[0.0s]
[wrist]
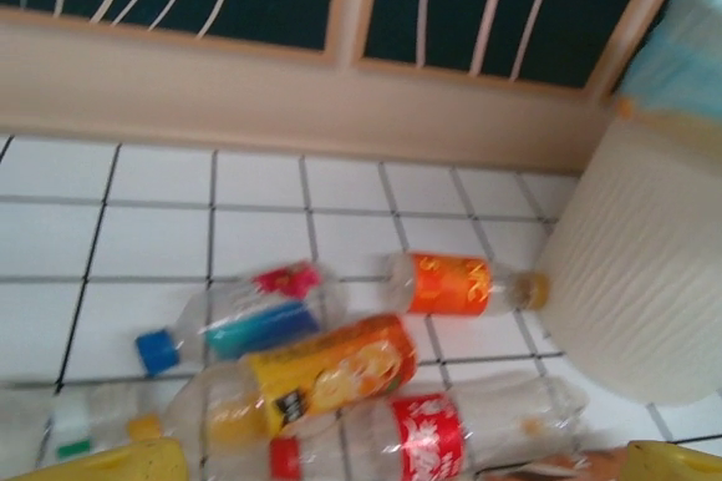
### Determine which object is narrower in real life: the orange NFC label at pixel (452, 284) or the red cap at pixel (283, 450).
the red cap

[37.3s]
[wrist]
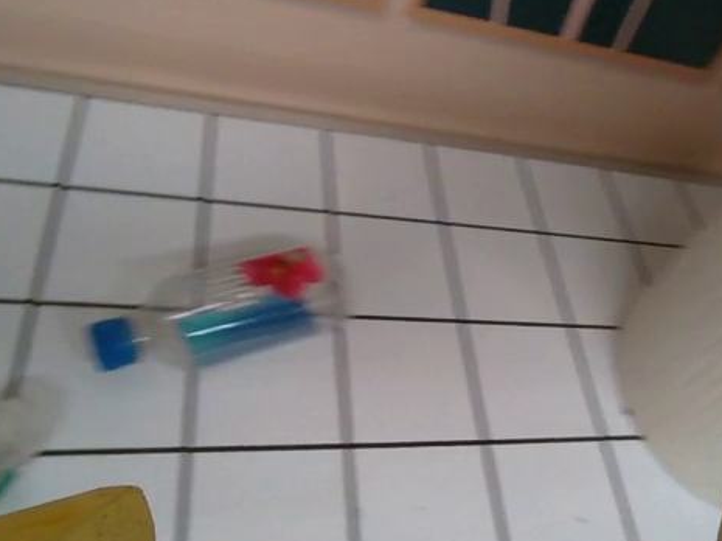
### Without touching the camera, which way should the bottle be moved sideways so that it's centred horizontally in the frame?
right

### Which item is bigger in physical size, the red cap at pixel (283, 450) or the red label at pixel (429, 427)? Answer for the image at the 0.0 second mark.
the red label

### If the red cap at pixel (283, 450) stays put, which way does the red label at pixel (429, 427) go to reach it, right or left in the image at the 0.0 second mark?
left

